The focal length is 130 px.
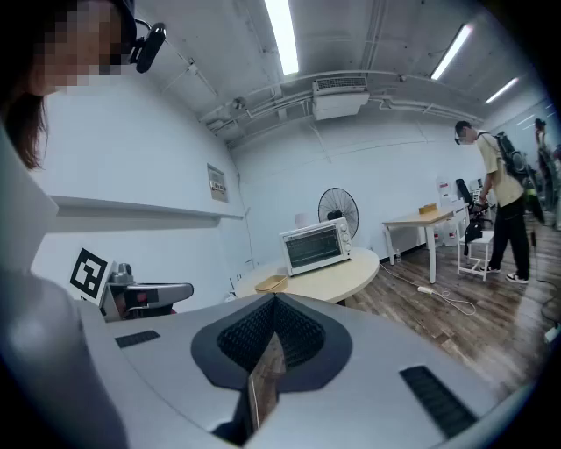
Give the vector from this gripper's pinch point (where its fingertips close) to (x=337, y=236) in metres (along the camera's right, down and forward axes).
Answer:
(0.365, 0.000, 0.652)

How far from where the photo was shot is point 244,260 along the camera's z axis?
6.683 feet

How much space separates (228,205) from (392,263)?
9.365 ft

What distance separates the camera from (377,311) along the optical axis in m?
1.00

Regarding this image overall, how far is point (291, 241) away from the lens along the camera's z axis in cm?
76.0

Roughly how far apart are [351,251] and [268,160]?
7.400 ft

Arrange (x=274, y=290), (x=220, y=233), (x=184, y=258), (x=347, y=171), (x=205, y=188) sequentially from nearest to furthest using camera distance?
(x=274, y=290) → (x=184, y=258) → (x=205, y=188) → (x=220, y=233) → (x=347, y=171)

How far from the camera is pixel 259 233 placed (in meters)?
2.40

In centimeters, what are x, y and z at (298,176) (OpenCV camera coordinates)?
(35.7, -91.3, 226.9)

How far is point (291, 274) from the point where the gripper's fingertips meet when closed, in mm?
673

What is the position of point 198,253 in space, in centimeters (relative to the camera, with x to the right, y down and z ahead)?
(-87.5, 27.8, 130.9)

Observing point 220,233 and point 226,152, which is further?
point 226,152

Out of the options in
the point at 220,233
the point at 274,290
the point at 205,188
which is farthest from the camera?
the point at 220,233

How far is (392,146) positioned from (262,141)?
8.498ft

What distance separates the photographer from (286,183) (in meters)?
2.31

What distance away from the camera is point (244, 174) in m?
2.47

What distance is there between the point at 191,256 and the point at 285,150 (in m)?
2.32

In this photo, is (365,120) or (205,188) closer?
(205,188)

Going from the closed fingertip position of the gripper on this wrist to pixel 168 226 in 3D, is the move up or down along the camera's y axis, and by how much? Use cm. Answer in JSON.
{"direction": "up", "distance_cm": 6.2}

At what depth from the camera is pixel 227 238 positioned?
1.79 metres

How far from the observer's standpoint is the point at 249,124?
2136mm

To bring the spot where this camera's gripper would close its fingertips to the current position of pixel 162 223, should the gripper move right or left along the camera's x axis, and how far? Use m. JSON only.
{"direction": "left", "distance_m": 1.035}

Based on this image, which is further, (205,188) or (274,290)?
(205,188)

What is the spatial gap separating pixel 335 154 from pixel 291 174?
898 millimetres

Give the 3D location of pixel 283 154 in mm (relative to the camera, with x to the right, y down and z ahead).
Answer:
(95, -1380, 2318)

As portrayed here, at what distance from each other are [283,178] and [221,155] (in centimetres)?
118.2

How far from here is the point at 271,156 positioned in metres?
2.36
